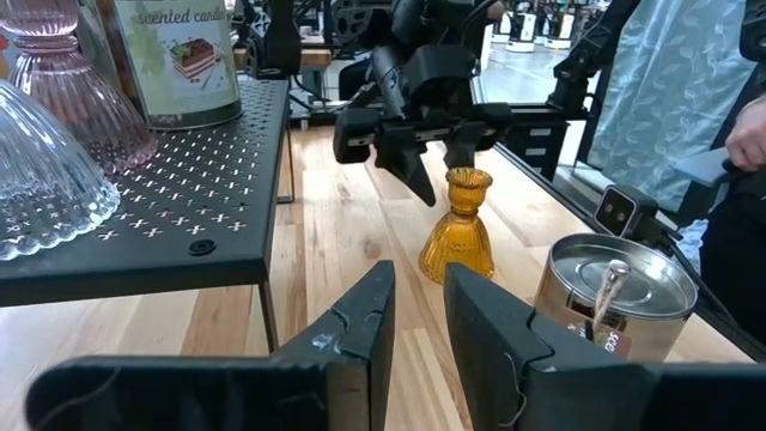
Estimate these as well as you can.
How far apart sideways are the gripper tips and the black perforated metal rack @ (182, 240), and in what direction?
Left 9.0 centimetres.
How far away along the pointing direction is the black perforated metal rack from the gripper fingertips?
4.3 centimetres.
